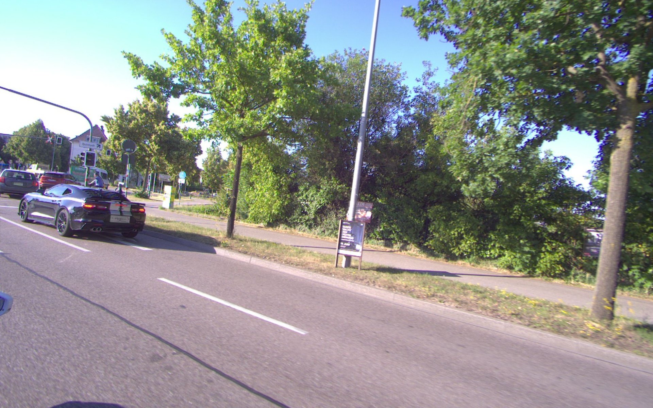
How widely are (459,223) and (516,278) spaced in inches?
100

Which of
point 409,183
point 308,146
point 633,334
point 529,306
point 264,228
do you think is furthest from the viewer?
point 264,228

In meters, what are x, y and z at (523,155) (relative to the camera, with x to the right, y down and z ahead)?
(5.12, -1.45, 8.79)

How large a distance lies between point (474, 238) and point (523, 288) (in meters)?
2.72

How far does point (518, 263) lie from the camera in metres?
11.1

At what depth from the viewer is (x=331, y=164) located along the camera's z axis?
572 inches

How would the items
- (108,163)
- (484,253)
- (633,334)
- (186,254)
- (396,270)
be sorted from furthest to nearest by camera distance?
(108,163) > (484,253) > (396,270) > (186,254) > (633,334)

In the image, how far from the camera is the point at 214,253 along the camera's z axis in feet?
31.4

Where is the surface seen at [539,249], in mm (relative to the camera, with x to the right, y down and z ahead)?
(6815, 1109, 10797)

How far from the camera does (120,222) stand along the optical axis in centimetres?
866

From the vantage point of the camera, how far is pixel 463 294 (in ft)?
24.9

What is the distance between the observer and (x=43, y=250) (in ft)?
22.5

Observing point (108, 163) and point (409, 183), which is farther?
point (108, 163)

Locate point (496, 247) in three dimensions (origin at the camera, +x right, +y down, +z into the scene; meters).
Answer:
(5.79, 1.14, 11.57)

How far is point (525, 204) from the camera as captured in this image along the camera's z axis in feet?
34.3

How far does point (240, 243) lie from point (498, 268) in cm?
871

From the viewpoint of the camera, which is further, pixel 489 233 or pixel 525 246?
pixel 489 233

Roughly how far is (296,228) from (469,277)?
8.70m

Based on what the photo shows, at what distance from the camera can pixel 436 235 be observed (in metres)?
12.1

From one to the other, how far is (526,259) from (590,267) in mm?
1811

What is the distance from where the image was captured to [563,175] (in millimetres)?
11021

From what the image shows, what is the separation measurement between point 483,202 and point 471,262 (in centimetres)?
296

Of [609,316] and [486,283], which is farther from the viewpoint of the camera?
[486,283]
